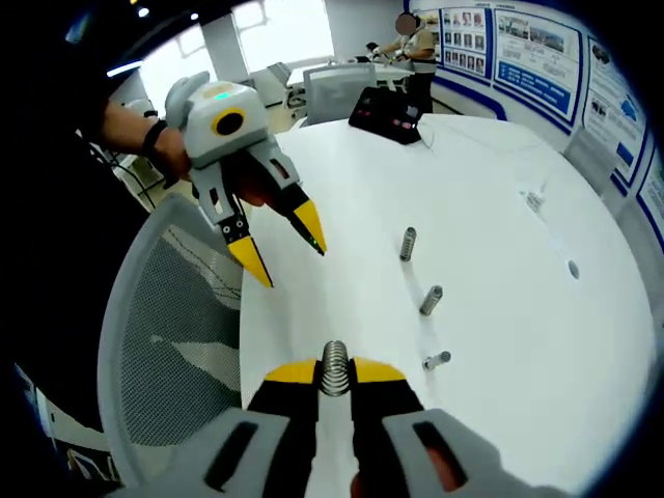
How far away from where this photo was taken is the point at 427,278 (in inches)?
10.81

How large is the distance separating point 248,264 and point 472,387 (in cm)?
27.3

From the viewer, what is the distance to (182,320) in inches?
9.41

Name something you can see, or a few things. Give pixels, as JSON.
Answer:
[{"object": "spring", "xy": [332, 369]}, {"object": "mesh chair", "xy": [182, 343]}]

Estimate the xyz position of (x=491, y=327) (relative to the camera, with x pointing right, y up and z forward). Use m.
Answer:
(0.201, -0.091, 0.219)

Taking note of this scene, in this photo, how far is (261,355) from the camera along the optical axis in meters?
0.243

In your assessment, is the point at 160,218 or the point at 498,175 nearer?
the point at 160,218

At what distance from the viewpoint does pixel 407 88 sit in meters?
1.669

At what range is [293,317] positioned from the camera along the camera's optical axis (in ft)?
0.881

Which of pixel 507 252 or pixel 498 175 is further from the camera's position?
pixel 498 175

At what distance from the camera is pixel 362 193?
38.7cm

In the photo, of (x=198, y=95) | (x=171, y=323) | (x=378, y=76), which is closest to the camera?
(x=198, y=95)

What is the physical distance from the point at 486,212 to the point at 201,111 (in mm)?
432

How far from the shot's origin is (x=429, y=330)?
9.26 inches

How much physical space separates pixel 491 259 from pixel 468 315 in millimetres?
106

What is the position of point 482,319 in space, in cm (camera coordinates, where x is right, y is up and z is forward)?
(19.1, -8.0, 22.8)

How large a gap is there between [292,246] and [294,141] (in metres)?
0.401

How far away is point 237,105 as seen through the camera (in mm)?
117
